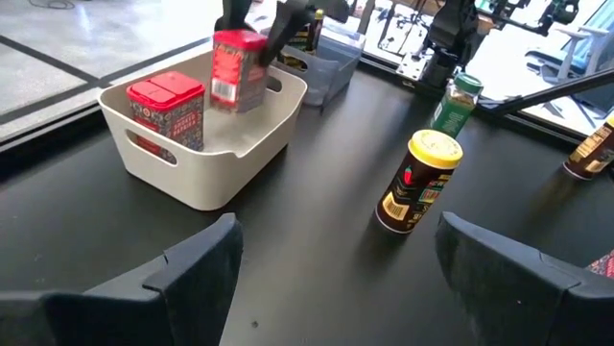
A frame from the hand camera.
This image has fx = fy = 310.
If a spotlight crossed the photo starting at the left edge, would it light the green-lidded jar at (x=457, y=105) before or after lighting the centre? after
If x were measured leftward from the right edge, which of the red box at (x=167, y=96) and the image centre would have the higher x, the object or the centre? the object
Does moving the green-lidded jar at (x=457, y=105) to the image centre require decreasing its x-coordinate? yes
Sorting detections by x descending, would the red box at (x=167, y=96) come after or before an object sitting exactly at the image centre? after
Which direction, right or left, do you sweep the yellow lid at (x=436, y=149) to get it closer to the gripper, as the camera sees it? left
